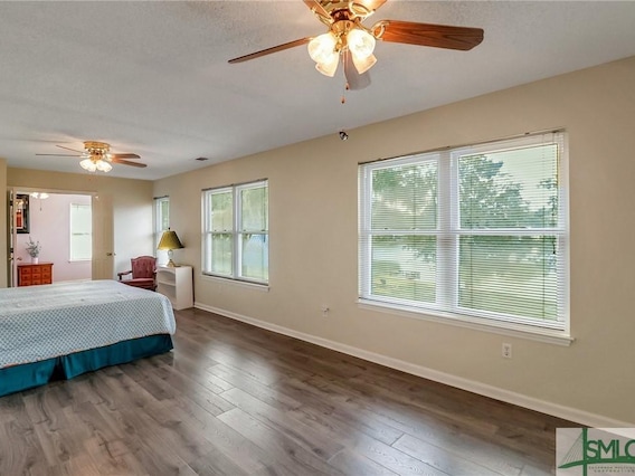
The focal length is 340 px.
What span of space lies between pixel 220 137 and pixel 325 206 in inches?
58.2

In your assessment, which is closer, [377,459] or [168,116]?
[377,459]

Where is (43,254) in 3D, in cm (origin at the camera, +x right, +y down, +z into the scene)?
(-618, 36, 757)

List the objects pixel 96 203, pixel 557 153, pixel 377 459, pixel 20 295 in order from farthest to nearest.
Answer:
1. pixel 96 203
2. pixel 20 295
3. pixel 557 153
4. pixel 377 459

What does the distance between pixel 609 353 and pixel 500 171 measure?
1481 mm

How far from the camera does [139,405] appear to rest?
2608 millimetres

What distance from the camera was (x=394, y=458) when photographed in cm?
201

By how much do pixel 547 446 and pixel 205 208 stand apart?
5.36 metres

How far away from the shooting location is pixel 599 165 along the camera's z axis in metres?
2.35

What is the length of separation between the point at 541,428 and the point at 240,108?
3382 mm

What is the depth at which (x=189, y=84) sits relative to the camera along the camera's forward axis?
99.8 inches

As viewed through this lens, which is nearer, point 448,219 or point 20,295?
point 448,219

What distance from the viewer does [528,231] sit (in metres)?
2.65

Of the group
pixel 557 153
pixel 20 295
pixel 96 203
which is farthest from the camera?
pixel 96 203

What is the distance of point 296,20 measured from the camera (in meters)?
1.80

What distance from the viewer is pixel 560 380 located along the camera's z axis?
8.12 feet

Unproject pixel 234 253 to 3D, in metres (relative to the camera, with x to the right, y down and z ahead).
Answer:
(-1.32, 0.24, 5.35)

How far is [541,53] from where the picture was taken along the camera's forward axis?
2164 millimetres

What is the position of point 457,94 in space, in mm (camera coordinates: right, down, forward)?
(1145, -1176, 2801)

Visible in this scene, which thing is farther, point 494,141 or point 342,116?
point 342,116

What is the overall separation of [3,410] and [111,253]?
4.28 m

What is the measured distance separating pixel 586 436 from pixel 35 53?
4268mm

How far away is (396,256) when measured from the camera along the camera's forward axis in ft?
11.3
